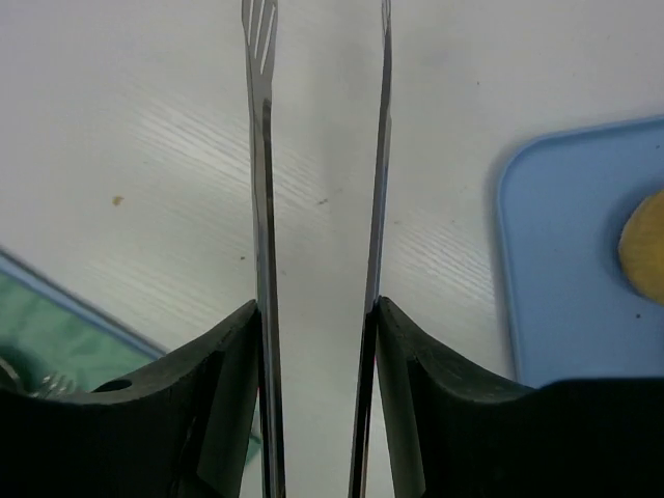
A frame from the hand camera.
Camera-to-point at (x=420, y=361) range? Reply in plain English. Seen from the camera, the point at (x=420, y=361) lies at a depth of 9 cm.
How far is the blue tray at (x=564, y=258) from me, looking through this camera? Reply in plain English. In camera coordinates, the blue tray at (x=564, y=258) has a depth of 25 cm.
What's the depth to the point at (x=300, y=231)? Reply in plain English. Seen from the camera, the point at (x=300, y=231) lies at a depth of 26 cm.
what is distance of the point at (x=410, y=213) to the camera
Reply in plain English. The distance between the lens and the point at (x=410, y=213) is 25 cm.
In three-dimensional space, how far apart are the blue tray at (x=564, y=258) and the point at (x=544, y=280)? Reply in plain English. In the real scene, the blue tray at (x=564, y=258) and the point at (x=544, y=280) are separated by 2 cm, point to point.
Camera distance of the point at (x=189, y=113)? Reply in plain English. The range from the camera to the point at (x=189, y=113) is 26 cm.
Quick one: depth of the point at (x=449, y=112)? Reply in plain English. The range from the camera to the point at (x=449, y=112) is 25 cm.
